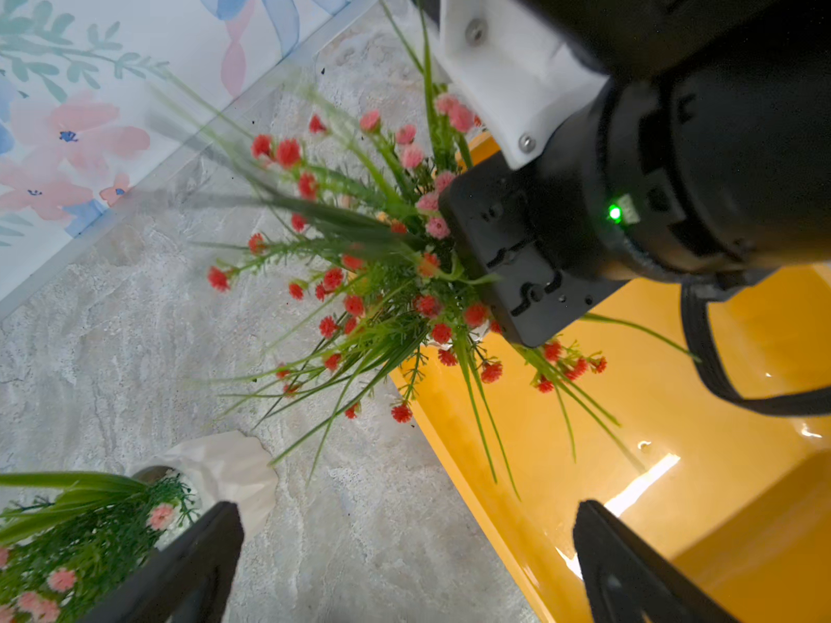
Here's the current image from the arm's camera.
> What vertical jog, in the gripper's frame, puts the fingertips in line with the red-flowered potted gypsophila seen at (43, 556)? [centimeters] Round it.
down by 8 cm
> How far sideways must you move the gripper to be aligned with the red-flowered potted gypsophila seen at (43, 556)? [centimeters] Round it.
left by 17 cm
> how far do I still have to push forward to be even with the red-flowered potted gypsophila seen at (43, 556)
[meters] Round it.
0.04 m
